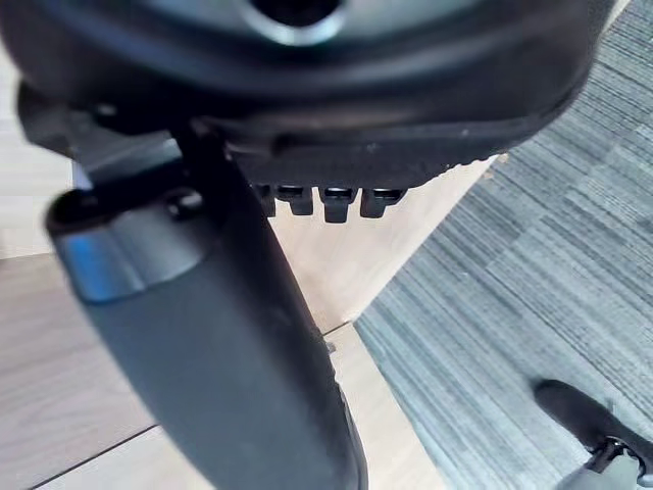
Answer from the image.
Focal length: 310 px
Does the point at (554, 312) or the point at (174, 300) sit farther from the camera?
The point at (554, 312)
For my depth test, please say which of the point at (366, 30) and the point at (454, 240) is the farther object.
The point at (454, 240)
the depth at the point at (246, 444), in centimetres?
6.1 centimetres
